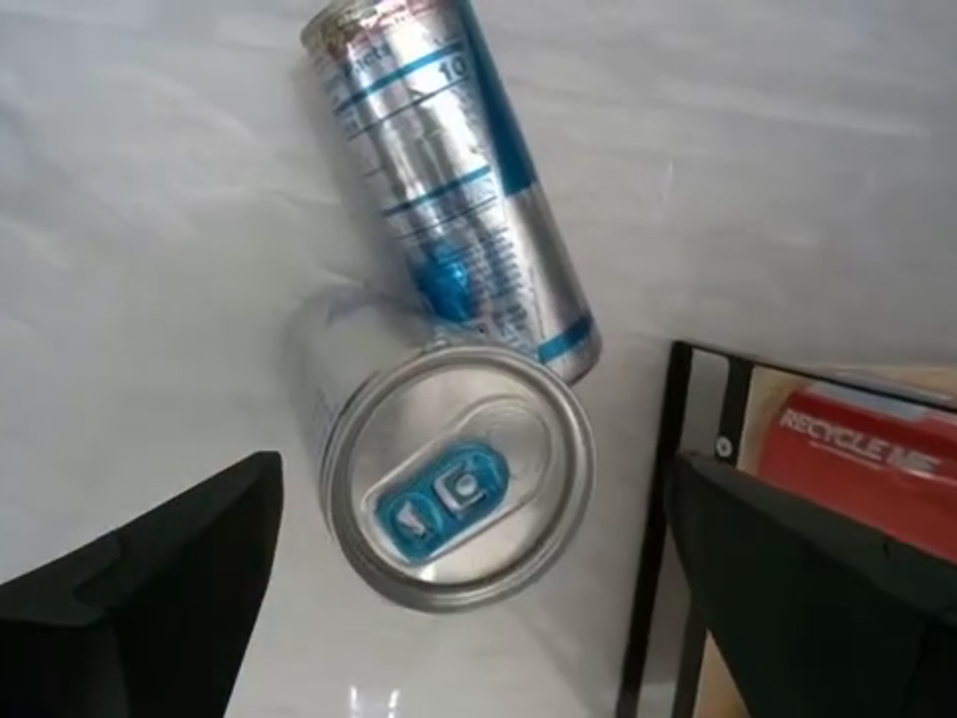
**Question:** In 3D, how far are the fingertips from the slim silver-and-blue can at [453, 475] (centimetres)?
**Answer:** 1.4 cm

